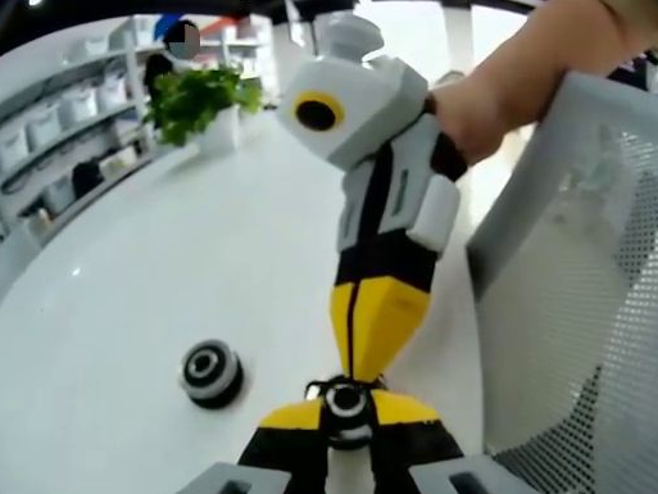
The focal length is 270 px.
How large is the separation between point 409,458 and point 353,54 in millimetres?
177

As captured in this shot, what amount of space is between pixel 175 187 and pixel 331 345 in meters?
0.567

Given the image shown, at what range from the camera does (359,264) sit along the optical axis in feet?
0.454

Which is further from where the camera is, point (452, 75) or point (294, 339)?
point (452, 75)

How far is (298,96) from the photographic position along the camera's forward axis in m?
0.132

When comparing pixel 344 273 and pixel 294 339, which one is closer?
pixel 344 273

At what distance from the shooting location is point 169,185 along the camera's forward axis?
23.33 inches

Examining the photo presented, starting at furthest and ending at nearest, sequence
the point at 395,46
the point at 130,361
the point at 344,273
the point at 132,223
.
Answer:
the point at 395,46, the point at 132,223, the point at 130,361, the point at 344,273

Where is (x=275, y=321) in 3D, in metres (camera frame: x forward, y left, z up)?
(0.192, 0.040, -0.054)

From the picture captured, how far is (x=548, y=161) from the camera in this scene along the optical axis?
152 millimetres

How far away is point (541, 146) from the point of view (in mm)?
155

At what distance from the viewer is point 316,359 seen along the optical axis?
0.528 feet

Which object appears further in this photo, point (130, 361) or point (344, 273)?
point (130, 361)

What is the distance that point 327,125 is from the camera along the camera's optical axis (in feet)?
0.467

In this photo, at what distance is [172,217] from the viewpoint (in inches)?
15.82

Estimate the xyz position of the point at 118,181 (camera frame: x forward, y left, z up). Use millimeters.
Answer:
(1865, 1873, 636)

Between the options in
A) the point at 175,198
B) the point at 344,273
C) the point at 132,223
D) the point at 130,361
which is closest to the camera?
the point at 344,273

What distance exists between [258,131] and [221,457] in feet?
3.431

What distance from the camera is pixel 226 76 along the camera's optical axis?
612mm

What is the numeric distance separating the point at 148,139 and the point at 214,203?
221.0cm

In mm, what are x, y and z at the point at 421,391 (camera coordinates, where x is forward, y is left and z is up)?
(131, -51, -80)

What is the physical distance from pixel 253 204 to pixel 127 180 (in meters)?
0.980

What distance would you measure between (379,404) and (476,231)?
0.644 feet
